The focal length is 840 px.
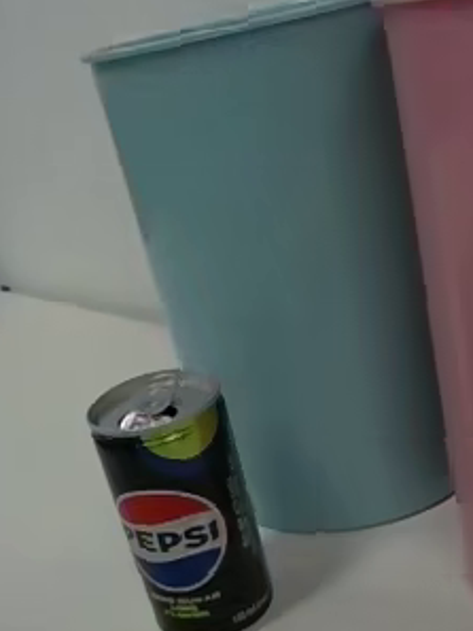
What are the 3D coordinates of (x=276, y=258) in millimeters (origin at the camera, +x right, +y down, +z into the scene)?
(16, -22, 341)

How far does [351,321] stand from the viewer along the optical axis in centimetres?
34.9

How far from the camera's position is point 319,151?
32.4 centimetres

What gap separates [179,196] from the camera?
1.146ft

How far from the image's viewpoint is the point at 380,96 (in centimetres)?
32.1

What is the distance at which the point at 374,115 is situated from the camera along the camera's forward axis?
0.323 metres

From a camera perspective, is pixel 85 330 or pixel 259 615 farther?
pixel 85 330

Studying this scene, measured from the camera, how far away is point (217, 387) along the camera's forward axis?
0.318 m

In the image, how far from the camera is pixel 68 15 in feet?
2.168

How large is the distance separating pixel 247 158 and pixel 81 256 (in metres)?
0.488

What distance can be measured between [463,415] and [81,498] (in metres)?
0.259

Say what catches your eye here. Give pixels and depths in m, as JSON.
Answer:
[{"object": "light blue bin", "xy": [285, 256], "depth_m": 0.340}, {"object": "small dark aluminum can", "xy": [183, 508], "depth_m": 0.308}]

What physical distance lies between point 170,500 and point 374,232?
5.20 inches

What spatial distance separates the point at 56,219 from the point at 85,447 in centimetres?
32.2

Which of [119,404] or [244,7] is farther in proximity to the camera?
[244,7]

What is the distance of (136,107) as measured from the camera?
341 mm

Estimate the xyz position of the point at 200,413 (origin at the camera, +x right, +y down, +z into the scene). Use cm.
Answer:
(-1.3, 3.6, 30.4)

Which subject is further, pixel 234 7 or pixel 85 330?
pixel 85 330
